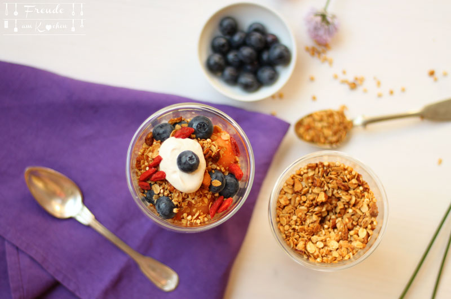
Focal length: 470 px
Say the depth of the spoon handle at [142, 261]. about 34 centimeters
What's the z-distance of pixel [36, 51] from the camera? about 36 centimeters
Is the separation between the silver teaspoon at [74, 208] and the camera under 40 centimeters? yep
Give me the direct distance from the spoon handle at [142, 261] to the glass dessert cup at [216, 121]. about 11 centimeters
